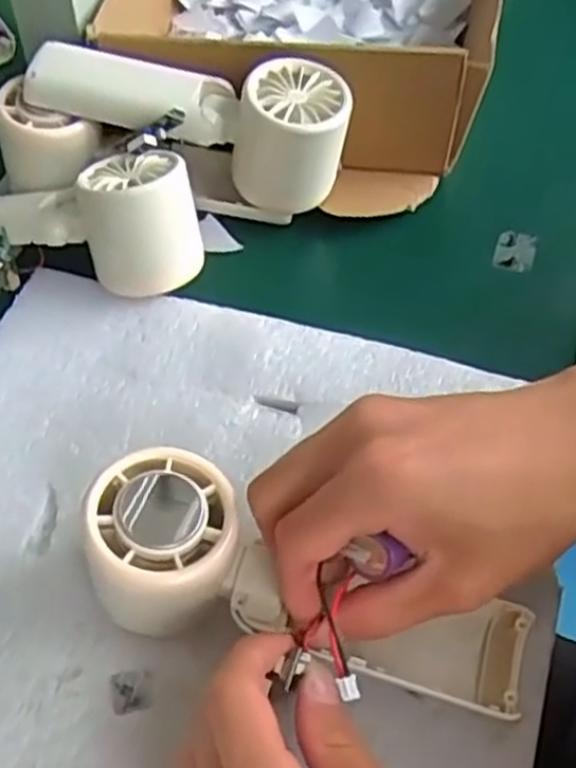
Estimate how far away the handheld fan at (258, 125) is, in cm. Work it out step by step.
Endpoints: (43, 42), (335, 181)
Actual span ~ 17.4 cm
Apparent span = sqrt((335 - 43)**2 + (181 - 42)**2) = 323 px
Focal length ~ 780 px
Depth = focal length * actual span / apparent span = 780 * 17.4 / 323 = 42.0 cm
